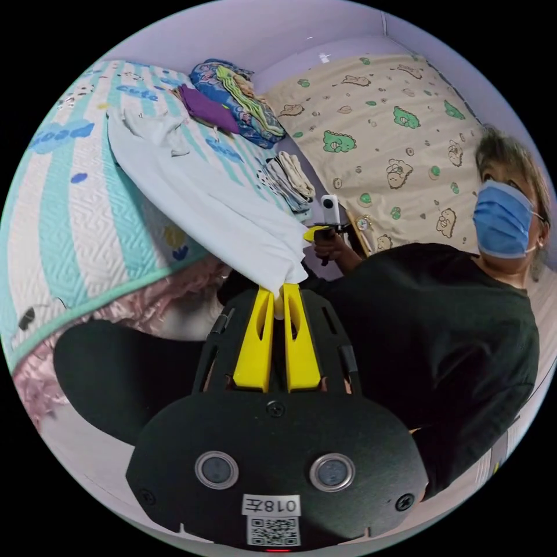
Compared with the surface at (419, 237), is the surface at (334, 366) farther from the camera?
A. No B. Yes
A
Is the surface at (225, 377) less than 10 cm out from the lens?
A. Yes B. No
A
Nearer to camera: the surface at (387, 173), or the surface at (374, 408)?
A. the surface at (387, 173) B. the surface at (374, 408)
B
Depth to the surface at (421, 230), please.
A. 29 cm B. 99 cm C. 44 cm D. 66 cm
B
